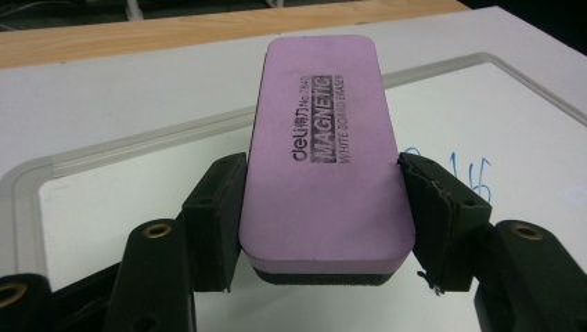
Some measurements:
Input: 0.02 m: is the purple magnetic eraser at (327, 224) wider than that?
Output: Yes.
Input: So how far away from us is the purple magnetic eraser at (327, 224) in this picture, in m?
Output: Approx. 0.080 m.
